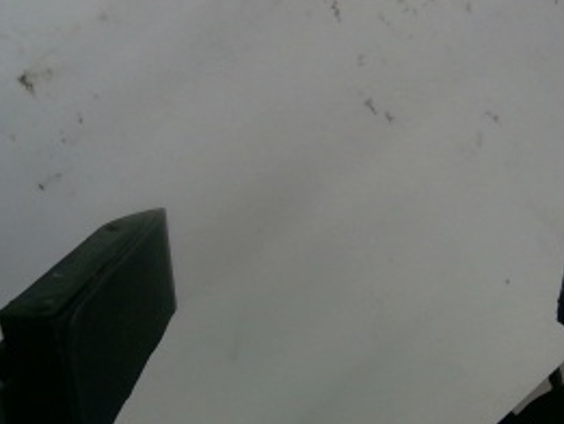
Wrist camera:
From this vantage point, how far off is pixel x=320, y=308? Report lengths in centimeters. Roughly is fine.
roughly 21 centimeters
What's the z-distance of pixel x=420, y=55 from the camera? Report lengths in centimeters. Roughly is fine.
roughly 21 centimeters
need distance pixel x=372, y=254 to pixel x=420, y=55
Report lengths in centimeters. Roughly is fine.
roughly 9 centimeters
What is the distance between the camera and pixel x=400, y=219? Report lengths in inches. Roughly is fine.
roughly 8 inches
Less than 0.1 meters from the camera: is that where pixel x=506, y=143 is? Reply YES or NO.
NO
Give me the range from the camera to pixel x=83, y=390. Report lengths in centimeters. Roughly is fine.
roughly 7 centimeters
